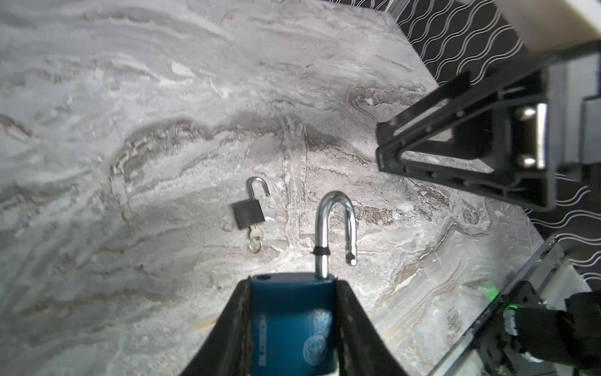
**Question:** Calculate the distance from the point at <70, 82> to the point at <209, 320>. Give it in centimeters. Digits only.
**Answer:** 30.8

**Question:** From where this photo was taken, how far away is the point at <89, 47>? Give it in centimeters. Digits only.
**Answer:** 27.9

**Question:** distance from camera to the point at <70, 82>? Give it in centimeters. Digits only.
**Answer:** 25.4

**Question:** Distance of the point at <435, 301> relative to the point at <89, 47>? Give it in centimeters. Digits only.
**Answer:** 58.7

